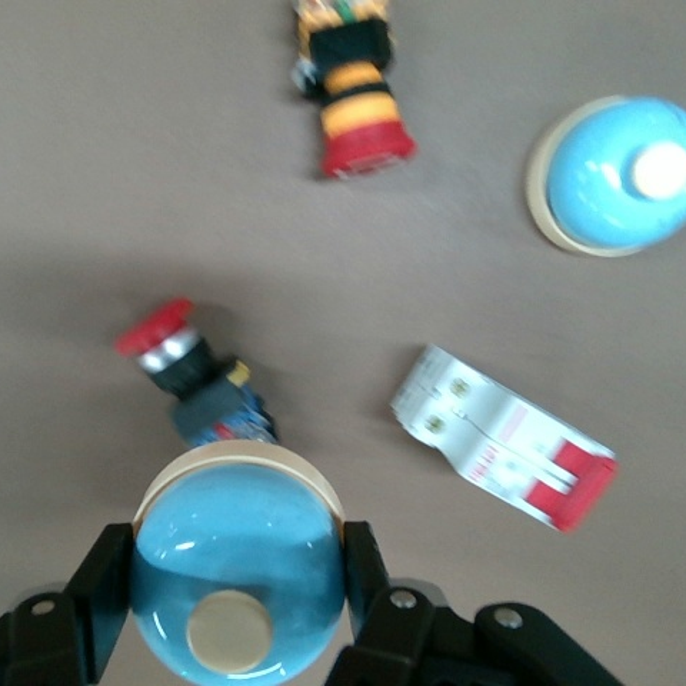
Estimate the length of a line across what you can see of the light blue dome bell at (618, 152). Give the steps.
Physical span ~ 6.2 cm
Edges: (618, 97), (618, 255)
Span in pixels = 255 - 97 = 158 px
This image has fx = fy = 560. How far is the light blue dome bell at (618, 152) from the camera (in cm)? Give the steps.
Distance = focal length * physical span / span in pixels = 560 * 6.2 / 158 = 22.0 cm
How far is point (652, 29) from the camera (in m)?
0.233
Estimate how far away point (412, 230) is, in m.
0.249
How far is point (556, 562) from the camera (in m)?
0.279
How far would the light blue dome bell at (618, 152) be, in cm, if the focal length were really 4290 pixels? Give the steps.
Distance = focal length * physical span / span in pixels = 4290 * 6.2 / 158 = 168.3 cm
